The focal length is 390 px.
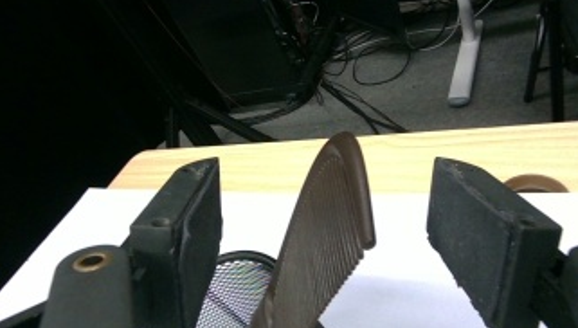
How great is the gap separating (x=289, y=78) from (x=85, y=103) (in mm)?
786

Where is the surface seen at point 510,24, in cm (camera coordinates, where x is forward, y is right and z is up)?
(151.3, 87.0, 54.8)

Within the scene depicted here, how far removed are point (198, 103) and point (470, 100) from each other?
1.001 meters

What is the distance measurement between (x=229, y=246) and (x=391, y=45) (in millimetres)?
1613

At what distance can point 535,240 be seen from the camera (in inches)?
2.65

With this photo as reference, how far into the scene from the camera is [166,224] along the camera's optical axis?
6.9cm

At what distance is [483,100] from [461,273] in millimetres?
1366

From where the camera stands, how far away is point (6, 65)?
113.0cm

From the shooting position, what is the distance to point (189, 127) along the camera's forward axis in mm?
1578

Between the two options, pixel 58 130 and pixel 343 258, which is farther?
pixel 58 130

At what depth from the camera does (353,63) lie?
1.796 m

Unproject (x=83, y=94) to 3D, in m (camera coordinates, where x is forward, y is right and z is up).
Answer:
(1.347, -0.706, 0.239)

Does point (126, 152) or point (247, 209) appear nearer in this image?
point (247, 209)

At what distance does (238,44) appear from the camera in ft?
5.176

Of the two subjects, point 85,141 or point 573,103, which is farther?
point 85,141

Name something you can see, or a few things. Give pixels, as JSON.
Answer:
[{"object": "brown comb", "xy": [317, 253]}]

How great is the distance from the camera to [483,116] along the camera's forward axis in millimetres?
1241

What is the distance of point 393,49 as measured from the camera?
5.700 feet
